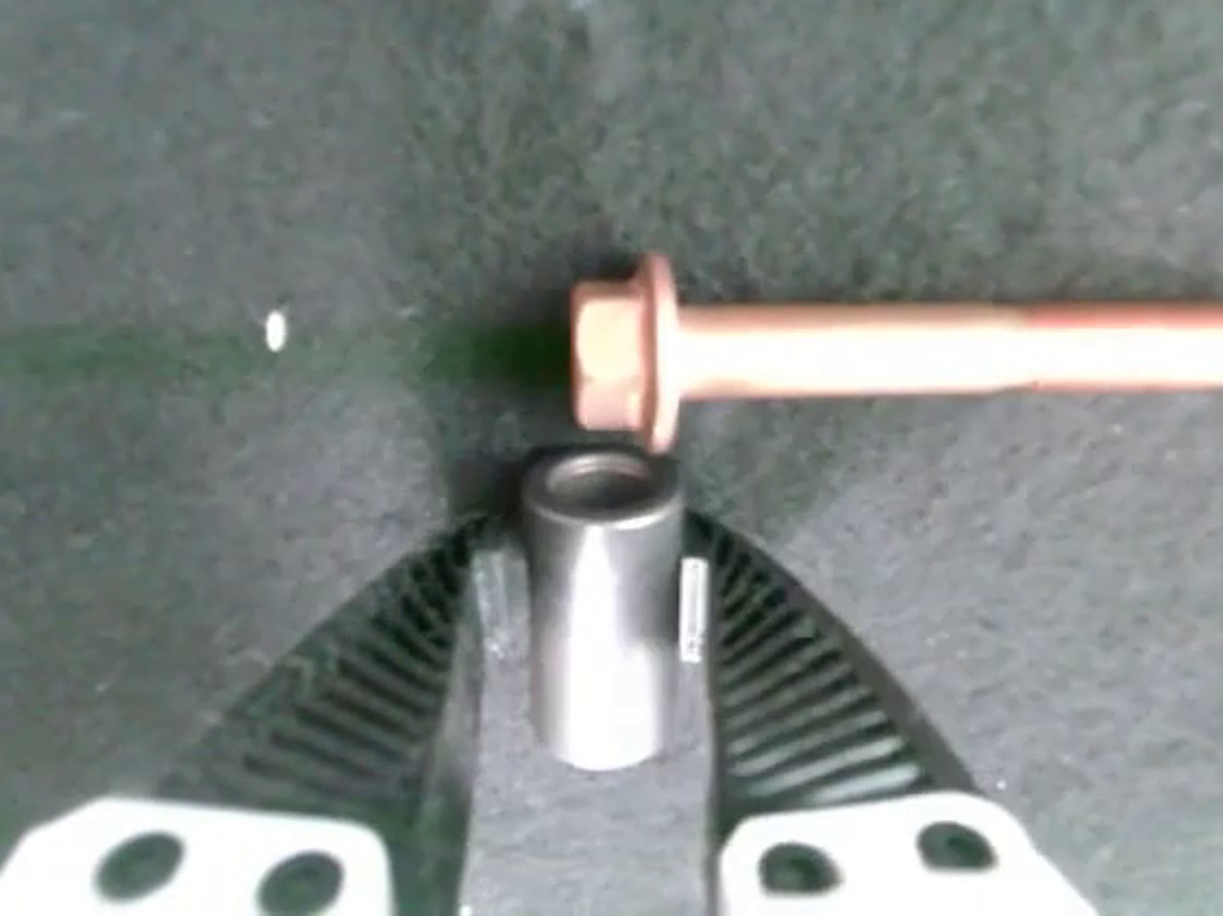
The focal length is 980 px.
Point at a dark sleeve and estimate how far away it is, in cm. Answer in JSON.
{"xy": [603, 634], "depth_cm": 12.1}
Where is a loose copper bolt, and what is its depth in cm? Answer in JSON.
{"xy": [915, 349], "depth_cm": 12.5}
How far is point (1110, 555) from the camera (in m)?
0.154
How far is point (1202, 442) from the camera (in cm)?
14.8
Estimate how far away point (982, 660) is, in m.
0.158
